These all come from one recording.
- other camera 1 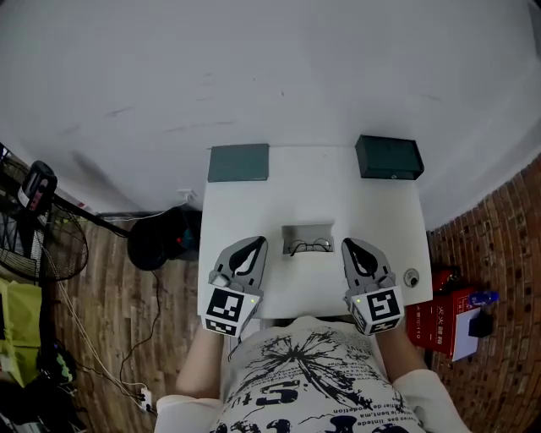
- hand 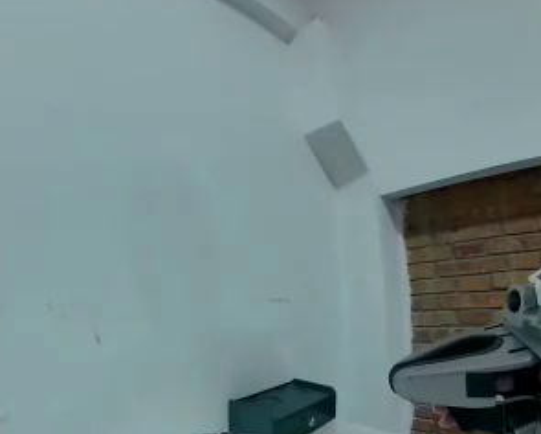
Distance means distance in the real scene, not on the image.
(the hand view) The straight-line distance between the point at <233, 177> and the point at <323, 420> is 0.66 m.
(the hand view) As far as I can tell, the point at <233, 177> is 0.75 m from the camera.
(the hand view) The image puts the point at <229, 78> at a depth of 0.86 m.
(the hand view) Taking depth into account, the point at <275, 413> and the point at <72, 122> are 0.74 m apart.
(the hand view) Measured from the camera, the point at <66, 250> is 0.41 m away.
